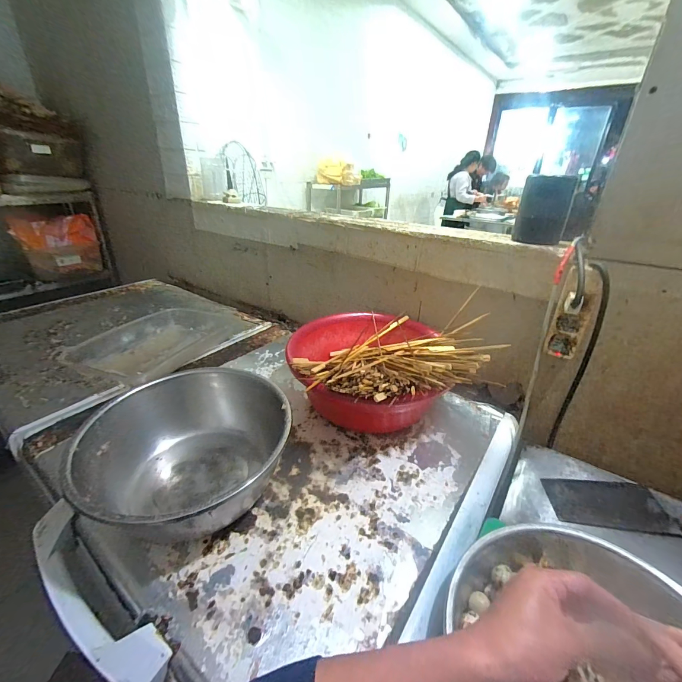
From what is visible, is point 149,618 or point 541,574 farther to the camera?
point 149,618

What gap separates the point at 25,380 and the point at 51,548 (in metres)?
0.508

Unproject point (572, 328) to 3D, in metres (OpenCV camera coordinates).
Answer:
(0.440, -0.024, 0.637)

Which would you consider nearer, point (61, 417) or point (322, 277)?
point (61, 417)

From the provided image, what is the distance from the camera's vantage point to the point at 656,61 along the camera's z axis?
479 mm

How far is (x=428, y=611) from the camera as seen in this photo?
16.00 inches

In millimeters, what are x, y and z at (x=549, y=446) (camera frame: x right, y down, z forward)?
(480, 244, 772)

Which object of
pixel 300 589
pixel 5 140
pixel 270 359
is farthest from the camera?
pixel 5 140

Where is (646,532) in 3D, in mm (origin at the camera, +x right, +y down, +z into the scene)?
(529, 332, 581)

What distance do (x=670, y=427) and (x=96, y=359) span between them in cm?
128.2

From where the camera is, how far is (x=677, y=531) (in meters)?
0.581

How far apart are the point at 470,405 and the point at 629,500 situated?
325 millimetres

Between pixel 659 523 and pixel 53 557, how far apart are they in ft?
3.173

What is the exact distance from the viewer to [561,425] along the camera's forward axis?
0.746m

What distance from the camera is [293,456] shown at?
618 mm

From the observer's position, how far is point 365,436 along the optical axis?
0.670m

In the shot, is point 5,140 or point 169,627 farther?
point 5,140

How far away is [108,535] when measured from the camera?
485 millimetres

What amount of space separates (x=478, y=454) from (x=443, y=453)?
0.215ft

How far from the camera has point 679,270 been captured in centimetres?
54.4

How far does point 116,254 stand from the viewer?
192.2cm

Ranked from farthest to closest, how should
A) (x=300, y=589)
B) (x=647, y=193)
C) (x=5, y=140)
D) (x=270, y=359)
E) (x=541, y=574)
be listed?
(x=5, y=140) → (x=270, y=359) → (x=647, y=193) → (x=300, y=589) → (x=541, y=574)

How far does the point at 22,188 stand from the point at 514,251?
183.9 centimetres
